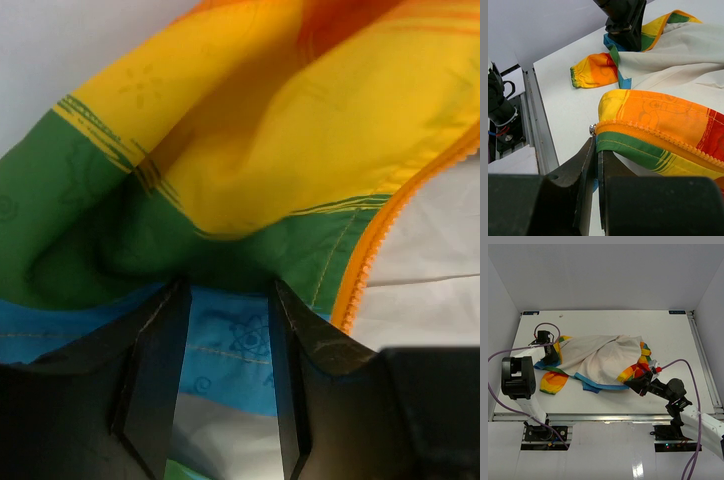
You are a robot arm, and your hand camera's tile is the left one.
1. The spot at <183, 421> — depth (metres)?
0.177 metres
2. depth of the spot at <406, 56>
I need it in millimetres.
90 millimetres
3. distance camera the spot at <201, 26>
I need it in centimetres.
9.2 centimetres
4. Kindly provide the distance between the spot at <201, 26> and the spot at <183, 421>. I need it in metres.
0.158 metres
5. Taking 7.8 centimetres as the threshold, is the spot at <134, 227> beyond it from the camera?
yes
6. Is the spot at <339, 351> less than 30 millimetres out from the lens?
no
